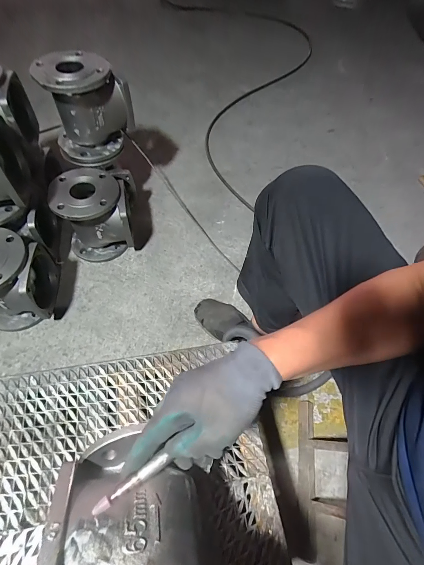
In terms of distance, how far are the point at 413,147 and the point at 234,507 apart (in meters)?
1.32

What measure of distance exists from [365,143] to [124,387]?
48.23 inches

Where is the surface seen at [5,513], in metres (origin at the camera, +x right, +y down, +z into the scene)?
(-0.295, 0.329, 0.424)

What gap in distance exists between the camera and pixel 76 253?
872 millimetres

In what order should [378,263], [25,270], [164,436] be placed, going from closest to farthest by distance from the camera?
[164,436] < [378,263] < [25,270]

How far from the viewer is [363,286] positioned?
0.33 meters

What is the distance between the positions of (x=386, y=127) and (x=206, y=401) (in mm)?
1230

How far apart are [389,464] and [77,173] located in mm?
846

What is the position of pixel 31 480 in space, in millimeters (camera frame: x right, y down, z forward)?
(-274, 299, 450)

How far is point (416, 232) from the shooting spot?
1.05 m

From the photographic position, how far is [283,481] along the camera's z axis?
24.33 inches

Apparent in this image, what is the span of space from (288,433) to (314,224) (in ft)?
1.59

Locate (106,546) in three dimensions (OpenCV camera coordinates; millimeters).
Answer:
(-97, 241, 272)

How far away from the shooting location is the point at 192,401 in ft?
0.94

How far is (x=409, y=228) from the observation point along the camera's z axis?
1.05m

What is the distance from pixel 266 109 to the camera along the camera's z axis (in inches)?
41.46

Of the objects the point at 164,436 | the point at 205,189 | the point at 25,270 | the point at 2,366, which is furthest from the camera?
the point at 205,189

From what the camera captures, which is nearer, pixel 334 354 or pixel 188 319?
pixel 334 354

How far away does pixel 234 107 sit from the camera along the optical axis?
1036 mm

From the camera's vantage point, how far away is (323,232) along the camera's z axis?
0.45m

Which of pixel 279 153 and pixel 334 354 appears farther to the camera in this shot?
pixel 279 153

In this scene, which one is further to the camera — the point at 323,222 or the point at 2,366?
the point at 2,366

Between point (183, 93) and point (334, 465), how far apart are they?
1.25m
